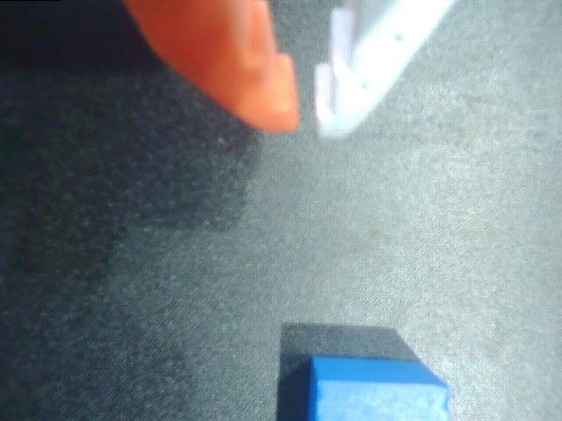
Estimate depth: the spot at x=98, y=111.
149 mm
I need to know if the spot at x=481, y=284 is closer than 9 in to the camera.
yes
